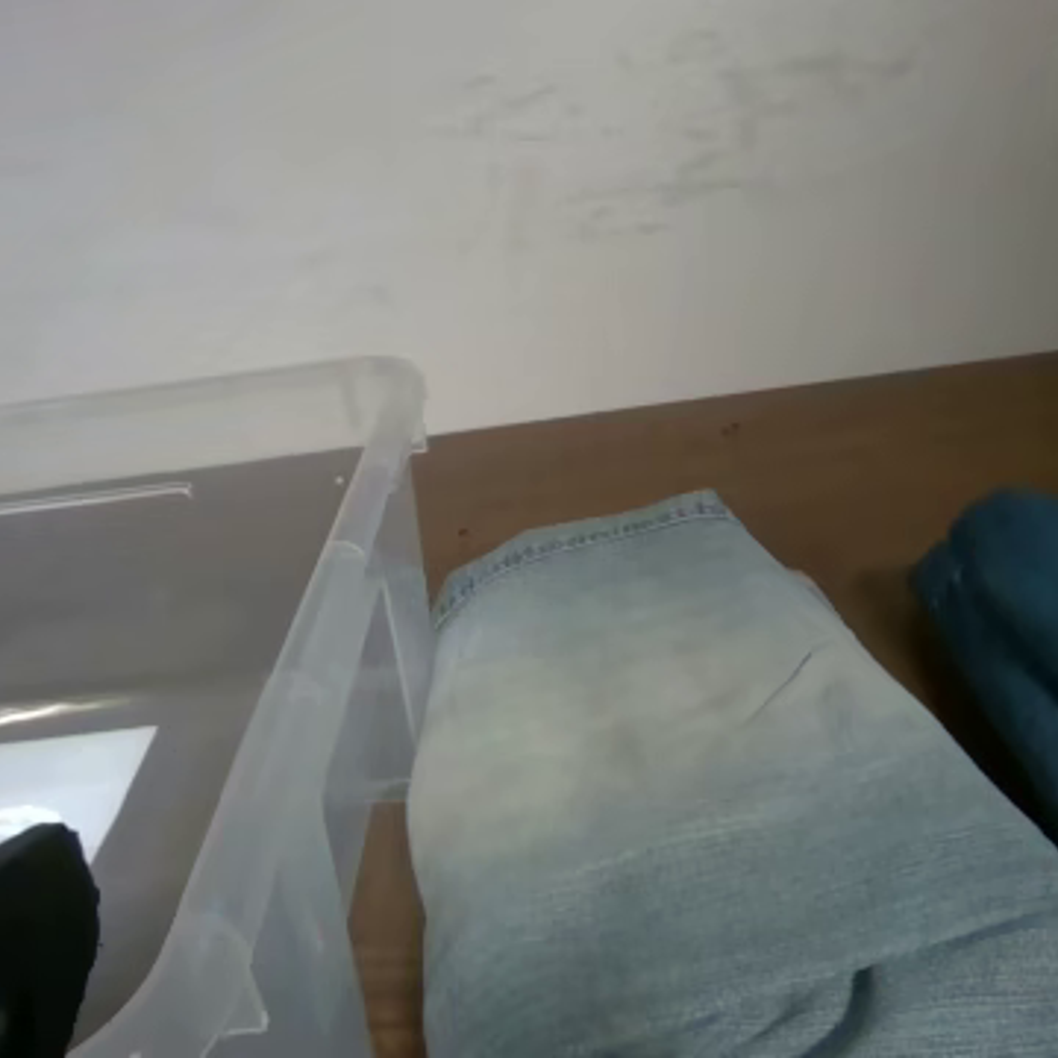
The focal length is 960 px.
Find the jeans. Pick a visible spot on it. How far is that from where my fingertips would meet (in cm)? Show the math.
Where the fingertips would meet: pixel (542, 875), depth: about 9.5 cm
Jeans: pixel (733, 871), depth: about 24.5 cm
Ahead = object depth - fingertip depth = 24.5 - 9.5 = 15.0 cm
Right of the fingertips: about 4.9 cm
Down from the fingertips: about 5.4 cm
Straight-line distance = sqrt(ahead^2 + right^2 + down^2) = sqrt(15.0^2 + 4.9^2 + 5.4^2) = 16.7 cm
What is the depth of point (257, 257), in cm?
56.7
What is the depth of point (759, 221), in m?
0.57
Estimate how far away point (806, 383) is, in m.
0.62
